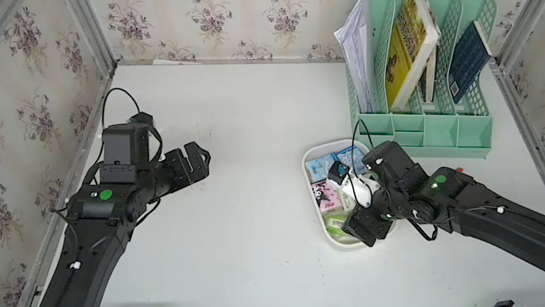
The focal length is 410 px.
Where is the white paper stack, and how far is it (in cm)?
(353, 34), 87.9 cm
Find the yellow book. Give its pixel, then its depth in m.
(415, 33), 0.961 m
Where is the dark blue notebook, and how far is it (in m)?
(471, 54), 1.061 m
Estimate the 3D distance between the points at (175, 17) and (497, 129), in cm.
91.9
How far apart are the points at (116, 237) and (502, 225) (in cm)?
47.9
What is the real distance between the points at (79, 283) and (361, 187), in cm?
45.1
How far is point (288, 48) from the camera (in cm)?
123.8
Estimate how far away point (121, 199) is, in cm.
53.1
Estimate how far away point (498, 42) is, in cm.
123.1
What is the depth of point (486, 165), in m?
1.014
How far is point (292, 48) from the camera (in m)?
1.241
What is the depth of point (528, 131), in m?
1.130
